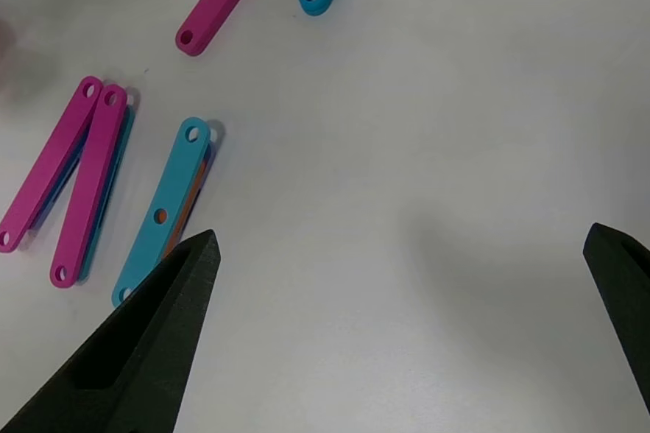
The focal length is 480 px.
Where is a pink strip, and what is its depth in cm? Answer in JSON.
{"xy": [111, 110], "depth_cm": 29.2}
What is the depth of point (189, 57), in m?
0.294
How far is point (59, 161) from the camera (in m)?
0.302
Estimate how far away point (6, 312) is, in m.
0.318
